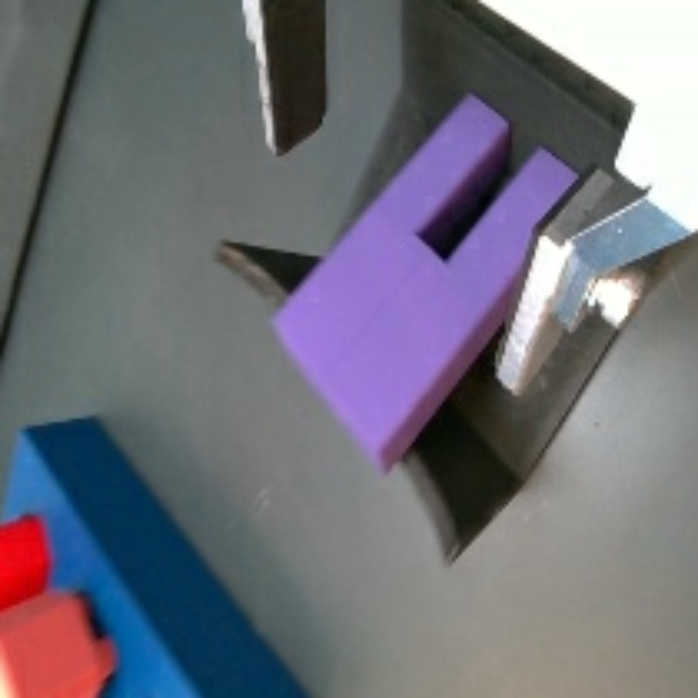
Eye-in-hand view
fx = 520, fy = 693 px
- Find the depth of the point at (131, 320). Give it in centimeters.
= 35
- So how far is the point at (104, 546) from the point at (506, 473)? Give it in centimeters.
= 22
- farther from camera: the point at (663, 4) or the point at (506, 473)?
= point at (506, 473)
- Which is farther from the spot the photo was taken from, the point at (51, 553) or the point at (486, 447)?
= point at (51, 553)
- Let me know the depth of the point at (194, 111). Give it in centimeters.
= 31
- Estimate the distance that separates the point at (194, 111) and the point at (51, 553). Give it in centimeters.
= 22
- Depth reading at the point at (104, 546)? Give it in centimeters.
= 29
